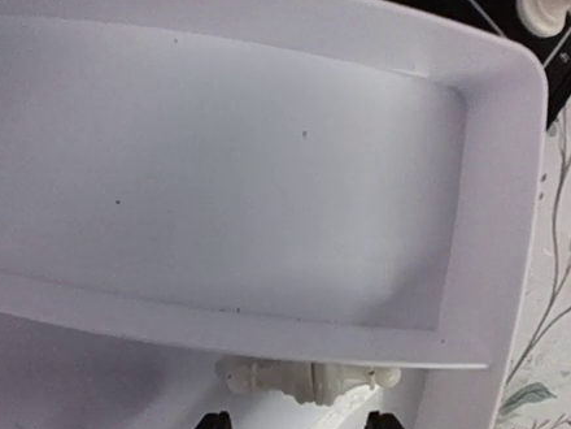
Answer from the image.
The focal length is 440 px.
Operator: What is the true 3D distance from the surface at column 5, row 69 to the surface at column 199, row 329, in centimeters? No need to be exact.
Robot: 9cm.
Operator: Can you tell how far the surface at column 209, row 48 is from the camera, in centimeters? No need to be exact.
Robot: 12cm.
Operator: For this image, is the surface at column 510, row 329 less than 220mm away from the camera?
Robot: Yes.
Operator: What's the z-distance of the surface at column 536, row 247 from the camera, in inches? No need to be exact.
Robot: 5in.
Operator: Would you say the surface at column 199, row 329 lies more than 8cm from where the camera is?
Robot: Yes.
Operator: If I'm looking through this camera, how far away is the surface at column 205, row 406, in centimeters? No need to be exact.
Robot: 12cm.
